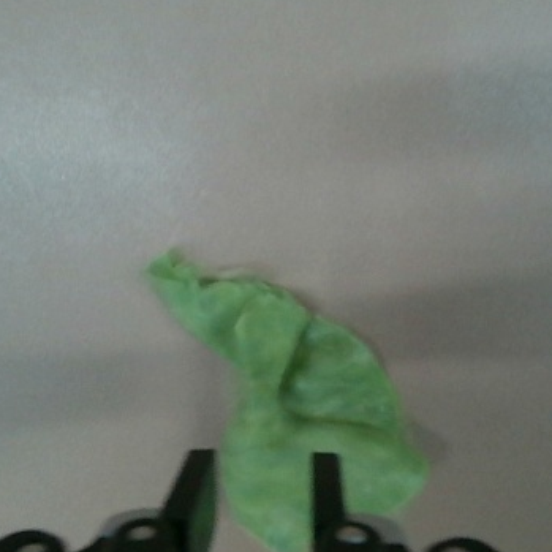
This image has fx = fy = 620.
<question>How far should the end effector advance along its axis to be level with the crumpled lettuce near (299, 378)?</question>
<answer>~106 millimeters</answer>
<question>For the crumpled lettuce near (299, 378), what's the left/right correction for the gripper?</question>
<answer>right by 10 millimeters</answer>
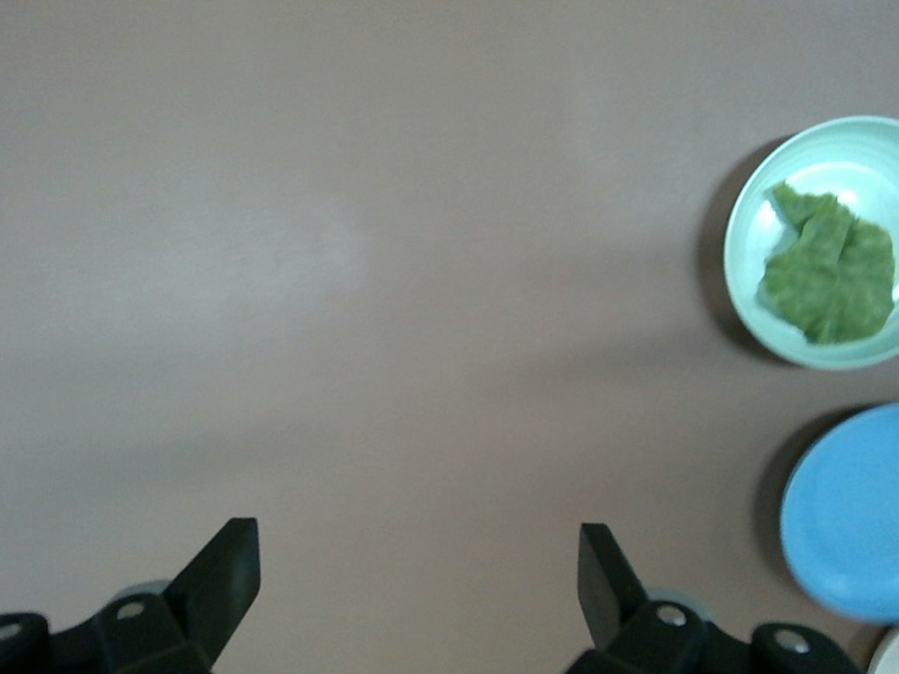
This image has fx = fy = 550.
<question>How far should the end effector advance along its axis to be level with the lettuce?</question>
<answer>~280 millimeters</answer>
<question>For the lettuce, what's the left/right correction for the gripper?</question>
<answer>right by 312 millimeters</answer>
